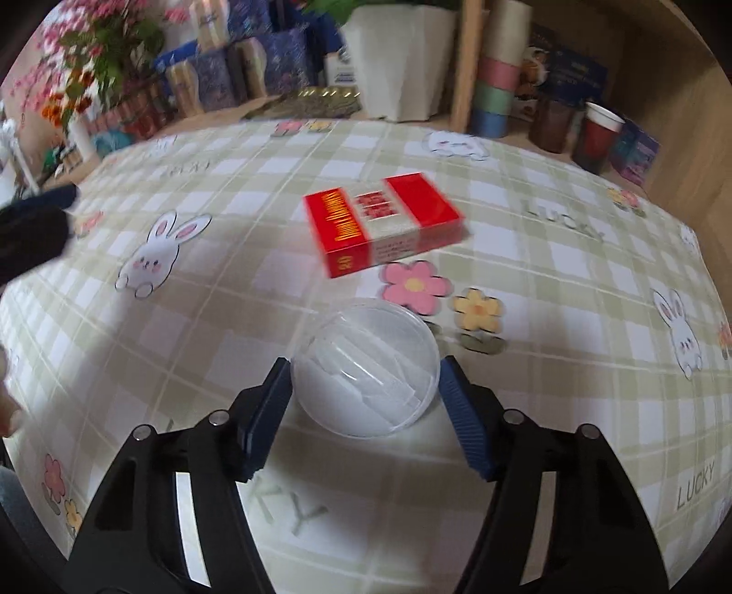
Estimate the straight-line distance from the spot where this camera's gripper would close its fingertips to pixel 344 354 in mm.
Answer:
14

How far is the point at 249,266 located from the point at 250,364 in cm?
6.8

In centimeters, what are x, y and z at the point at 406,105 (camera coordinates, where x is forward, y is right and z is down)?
(34.0, 5.8, -27.1)

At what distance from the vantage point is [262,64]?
44.2 cm

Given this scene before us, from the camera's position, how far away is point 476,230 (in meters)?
0.188

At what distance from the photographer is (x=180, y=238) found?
0.192m

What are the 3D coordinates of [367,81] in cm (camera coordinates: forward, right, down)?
(32.0, 0.1, -30.3)

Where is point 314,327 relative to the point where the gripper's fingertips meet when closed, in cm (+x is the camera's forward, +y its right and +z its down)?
(1.0, -2.7, -1.9)

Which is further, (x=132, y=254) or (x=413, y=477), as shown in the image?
(x=132, y=254)

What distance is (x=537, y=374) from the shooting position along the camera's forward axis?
0.127 m

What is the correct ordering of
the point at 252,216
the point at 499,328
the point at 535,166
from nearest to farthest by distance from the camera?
the point at 499,328, the point at 252,216, the point at 535,166

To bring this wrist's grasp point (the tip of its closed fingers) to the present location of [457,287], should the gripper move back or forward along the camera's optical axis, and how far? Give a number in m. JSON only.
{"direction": "forward", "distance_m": 0.031}

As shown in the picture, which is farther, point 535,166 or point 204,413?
point 535,166

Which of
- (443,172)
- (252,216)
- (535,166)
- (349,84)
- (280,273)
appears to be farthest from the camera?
(349,84)

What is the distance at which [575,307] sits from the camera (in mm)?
150

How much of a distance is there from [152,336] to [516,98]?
0.642 m

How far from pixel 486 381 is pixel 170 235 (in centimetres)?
25.5

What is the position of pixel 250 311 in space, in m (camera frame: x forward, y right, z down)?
(0.152, -0.067, 0.011)

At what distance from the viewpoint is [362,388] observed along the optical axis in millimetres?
117

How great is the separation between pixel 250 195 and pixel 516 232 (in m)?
0.219

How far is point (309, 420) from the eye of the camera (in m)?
0.118

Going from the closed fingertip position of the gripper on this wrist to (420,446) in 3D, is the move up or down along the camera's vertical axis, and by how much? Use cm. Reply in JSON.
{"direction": "down", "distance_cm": 3.2}

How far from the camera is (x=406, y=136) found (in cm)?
27.7

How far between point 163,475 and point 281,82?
0.693 m

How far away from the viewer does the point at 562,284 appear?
0.161 m

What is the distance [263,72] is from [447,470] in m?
0.731

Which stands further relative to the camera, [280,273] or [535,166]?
[535,166]
